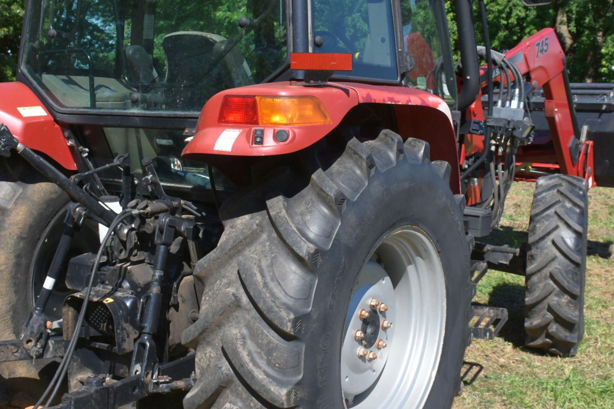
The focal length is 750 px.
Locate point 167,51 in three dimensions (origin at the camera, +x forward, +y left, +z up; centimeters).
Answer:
(293, 56, 61)

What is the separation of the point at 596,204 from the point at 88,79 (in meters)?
7.43

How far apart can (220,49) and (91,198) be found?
2.43ft

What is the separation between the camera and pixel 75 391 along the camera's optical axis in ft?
8.43

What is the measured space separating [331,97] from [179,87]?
2.38 feet

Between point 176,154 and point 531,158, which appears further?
point 531,158

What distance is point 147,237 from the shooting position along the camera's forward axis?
288cm

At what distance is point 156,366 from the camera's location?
2.65m

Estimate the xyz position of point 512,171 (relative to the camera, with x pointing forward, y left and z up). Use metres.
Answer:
(4.72, -1.30, 0.21)

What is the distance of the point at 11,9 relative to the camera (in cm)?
1506

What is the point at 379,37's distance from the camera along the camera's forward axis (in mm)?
3113

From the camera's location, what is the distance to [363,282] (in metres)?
2.92

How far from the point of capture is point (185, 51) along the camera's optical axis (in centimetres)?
287

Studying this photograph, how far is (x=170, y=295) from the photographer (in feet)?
9.25

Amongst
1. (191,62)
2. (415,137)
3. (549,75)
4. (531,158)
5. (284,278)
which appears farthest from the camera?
(531,158)

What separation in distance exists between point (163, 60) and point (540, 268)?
2.52m

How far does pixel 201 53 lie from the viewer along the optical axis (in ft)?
9.28

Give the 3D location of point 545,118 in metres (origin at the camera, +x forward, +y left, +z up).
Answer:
(5.68, -1.82, 0.66)

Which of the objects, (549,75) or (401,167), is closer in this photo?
(401,167)

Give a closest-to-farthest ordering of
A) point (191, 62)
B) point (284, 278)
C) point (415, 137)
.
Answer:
point (284, 278), point (191, 62), point (415, 137)

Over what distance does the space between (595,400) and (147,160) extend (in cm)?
251

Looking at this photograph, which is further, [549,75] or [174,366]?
[549,75]

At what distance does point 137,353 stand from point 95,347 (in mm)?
361
